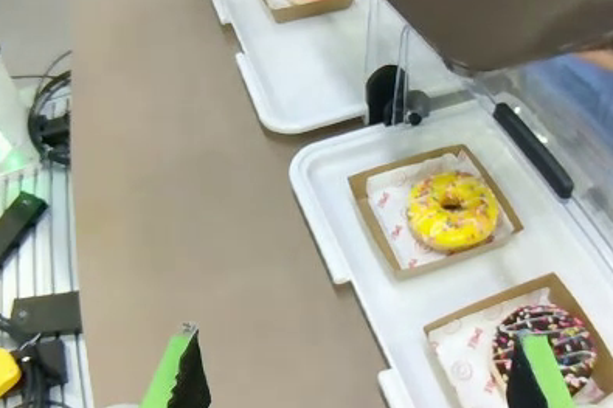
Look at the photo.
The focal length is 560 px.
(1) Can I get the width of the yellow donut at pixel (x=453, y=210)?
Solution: 9.2 cm.
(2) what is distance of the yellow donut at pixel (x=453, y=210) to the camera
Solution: 55.4 cm.
